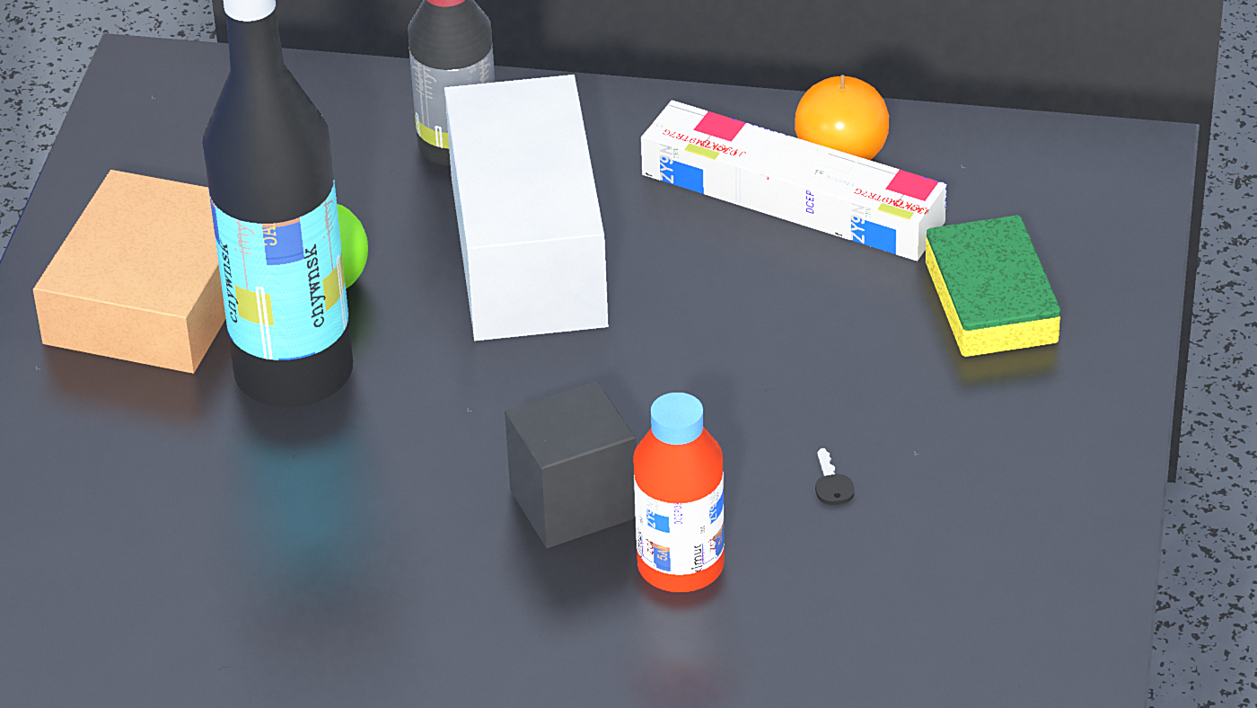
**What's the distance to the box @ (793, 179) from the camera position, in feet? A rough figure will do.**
8 feet.

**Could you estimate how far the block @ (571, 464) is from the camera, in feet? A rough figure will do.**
7 feet.

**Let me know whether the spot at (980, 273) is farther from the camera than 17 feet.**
No.

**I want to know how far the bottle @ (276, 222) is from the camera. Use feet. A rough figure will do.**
7 feet.

